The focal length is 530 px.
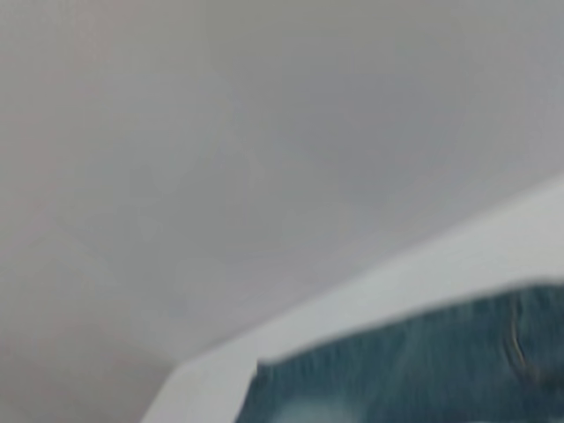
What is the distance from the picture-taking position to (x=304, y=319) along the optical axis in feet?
2.30

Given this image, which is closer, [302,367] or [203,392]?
[302,367]

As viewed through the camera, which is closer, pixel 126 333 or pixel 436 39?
pixel 436 39

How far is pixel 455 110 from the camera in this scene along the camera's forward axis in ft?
1.46

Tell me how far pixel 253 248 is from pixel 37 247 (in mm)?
384

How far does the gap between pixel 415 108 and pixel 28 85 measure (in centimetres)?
41.8

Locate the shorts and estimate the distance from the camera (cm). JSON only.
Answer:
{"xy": [423, 371], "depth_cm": 41.8}

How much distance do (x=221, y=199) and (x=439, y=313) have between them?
286mm

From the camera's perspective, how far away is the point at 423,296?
20.25 inches

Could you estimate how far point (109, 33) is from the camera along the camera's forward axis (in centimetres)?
50.6

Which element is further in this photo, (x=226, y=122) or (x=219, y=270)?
(x=219, y=270)

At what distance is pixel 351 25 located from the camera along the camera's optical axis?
0.42 metres

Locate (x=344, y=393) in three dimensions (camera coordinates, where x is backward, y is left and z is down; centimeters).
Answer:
(-49.3, -5.2, 16.6)

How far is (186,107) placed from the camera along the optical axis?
1.772 ft

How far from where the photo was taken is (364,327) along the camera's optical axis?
561 millimetres

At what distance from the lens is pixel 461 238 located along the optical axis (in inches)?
20.96

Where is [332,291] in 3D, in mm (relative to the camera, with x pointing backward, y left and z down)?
(-687, -58, 101)

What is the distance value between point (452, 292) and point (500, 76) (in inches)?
7.44
